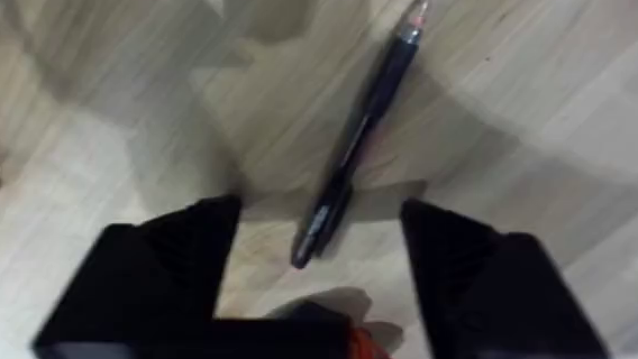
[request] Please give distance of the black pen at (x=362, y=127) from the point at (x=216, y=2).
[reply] 77 mm
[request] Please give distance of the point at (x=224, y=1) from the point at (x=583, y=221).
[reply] 221 mm
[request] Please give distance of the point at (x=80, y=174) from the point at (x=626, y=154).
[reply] 268 mm
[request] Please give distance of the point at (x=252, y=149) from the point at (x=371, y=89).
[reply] 60 mm
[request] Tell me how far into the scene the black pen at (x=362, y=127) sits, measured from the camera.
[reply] 181 mm
